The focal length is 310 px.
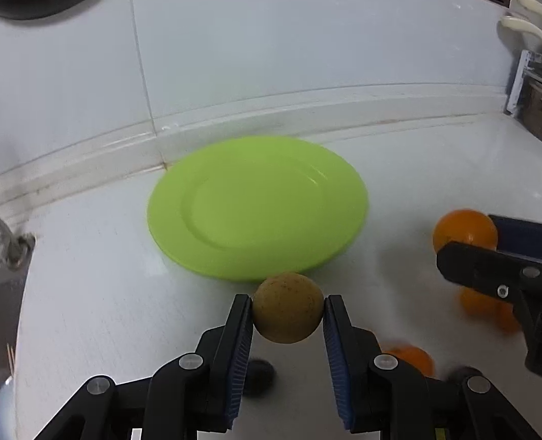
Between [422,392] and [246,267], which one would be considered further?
[246,267]

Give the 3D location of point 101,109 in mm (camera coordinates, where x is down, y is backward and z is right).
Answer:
(-134, -323, -207)

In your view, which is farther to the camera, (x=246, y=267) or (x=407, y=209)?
(x=407, y=209)

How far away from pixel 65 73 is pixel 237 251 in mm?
289

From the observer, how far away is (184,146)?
15.10 inches

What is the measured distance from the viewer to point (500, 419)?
0.046 m

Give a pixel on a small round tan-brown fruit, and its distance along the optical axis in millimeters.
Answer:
(288,308), 102 millimeters

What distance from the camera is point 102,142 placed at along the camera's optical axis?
0.349m

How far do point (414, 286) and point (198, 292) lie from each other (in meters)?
0.180

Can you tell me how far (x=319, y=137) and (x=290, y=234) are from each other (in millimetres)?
201

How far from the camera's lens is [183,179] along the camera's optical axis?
0.337 metres

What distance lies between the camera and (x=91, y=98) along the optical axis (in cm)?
31.0

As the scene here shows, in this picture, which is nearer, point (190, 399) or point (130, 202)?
point (190, 399)

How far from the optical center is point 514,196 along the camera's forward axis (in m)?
0.324

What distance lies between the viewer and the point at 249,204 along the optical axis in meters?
0.316

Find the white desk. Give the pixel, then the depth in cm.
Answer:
(87, 312), 23.1 cm

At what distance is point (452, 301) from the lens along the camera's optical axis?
0.224 meters

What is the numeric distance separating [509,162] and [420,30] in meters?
0.254

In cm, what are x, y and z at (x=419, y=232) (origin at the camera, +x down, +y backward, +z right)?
(1.2, -28.5, 14.7)
